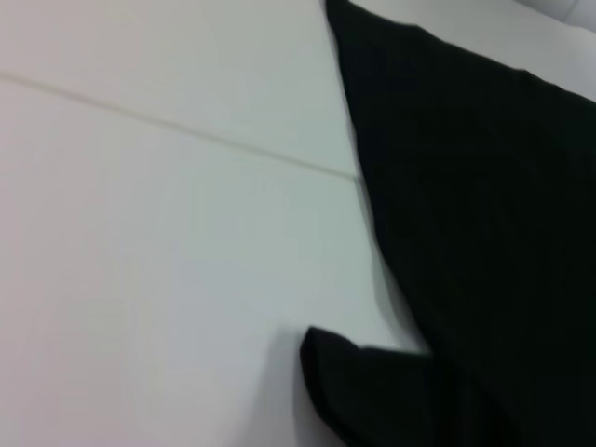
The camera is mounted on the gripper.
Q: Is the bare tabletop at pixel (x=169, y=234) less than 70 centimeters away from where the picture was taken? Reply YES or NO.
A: YES
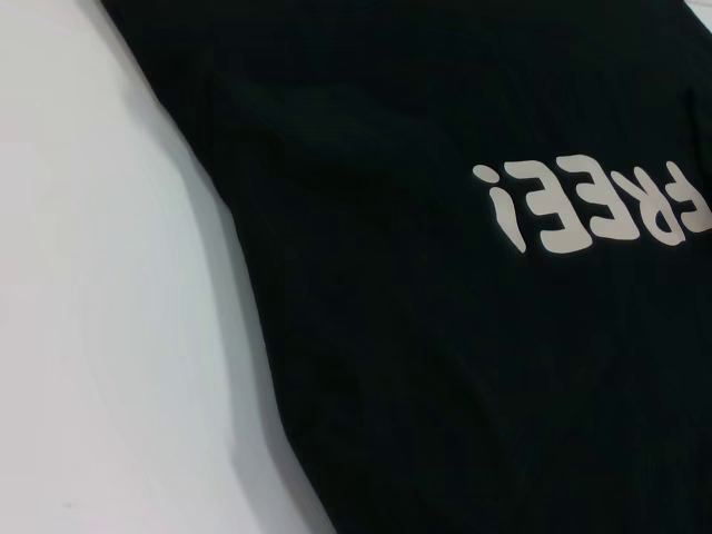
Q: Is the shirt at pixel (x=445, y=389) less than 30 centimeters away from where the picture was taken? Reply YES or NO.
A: YES
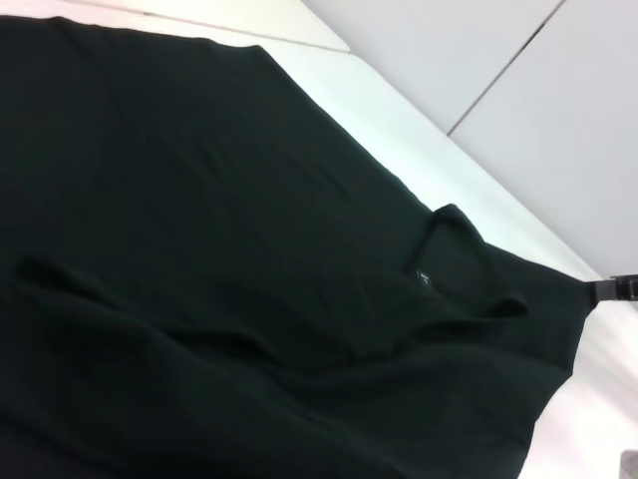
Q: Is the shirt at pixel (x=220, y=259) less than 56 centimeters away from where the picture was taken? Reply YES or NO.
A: YES
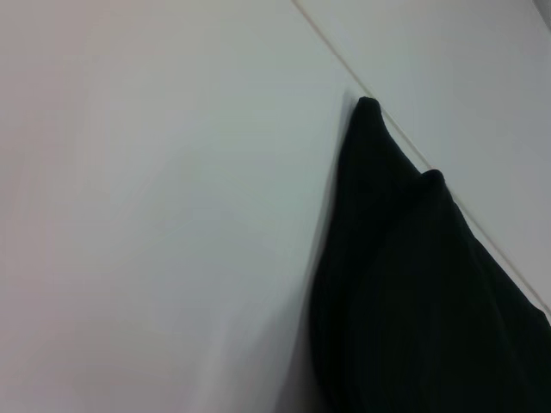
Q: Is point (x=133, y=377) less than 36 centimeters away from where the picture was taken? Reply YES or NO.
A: YES
